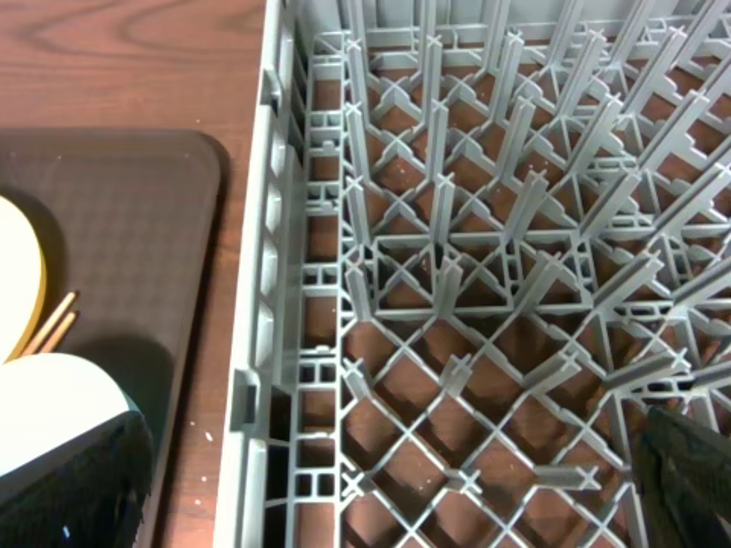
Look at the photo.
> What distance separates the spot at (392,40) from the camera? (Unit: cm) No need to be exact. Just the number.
43
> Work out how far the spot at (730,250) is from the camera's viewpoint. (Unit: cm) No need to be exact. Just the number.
34
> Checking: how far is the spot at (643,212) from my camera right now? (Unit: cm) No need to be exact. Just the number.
36
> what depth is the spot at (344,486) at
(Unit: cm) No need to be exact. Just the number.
30
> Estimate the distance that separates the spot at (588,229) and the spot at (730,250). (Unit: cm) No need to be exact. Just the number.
10
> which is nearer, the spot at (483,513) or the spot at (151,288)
spot at (483,513)
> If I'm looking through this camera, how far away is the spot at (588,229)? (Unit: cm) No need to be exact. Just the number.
34
